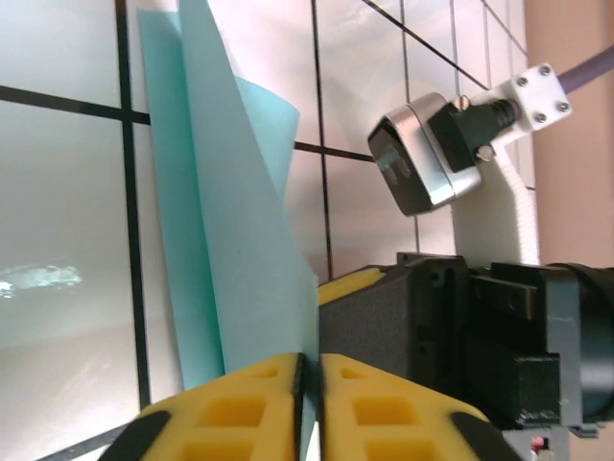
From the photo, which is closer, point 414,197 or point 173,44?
point 173,44

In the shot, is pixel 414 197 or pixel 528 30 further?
pixel 528 30

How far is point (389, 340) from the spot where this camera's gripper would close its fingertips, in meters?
0.042

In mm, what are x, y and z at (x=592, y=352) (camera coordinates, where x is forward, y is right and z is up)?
(110, 84, -35)

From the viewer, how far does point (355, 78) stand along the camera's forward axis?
0.731 ft

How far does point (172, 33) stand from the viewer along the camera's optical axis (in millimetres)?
137

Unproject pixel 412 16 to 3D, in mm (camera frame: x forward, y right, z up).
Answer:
(282, 80, 162)

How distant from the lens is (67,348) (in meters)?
0.108

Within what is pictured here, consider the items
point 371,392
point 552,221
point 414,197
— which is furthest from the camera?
point 552,221

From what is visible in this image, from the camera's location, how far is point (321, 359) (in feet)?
0.280

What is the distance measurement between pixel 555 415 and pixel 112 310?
0.132 meters

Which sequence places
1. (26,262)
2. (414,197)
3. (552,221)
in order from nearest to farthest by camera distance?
(26,262)
(414,197)
(552,221)

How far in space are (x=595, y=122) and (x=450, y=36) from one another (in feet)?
1.147

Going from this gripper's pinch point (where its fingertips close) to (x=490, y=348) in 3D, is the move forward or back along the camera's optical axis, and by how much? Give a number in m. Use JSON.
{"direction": "forward", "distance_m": 0.023}

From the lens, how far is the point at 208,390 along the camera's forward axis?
0.235 feet

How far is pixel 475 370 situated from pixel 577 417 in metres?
0.028

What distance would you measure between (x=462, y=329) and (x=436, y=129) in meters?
0.073

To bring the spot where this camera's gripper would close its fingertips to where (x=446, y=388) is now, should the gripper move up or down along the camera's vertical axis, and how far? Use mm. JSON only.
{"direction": "down", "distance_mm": 20}

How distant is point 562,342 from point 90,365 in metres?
0.135

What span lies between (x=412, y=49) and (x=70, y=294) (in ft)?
0.896

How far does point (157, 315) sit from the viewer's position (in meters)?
0.128

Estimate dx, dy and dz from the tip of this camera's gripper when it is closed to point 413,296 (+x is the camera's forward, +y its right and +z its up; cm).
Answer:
(3.4, 3.5, 1.3)

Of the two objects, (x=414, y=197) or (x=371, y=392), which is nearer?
(x=371, y=392)

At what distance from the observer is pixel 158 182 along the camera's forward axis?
13.0 cm

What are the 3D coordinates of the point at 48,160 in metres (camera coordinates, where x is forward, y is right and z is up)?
(0.106, -0.073, 0.020)

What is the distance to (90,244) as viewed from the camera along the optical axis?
114 millimetres

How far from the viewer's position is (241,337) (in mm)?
128
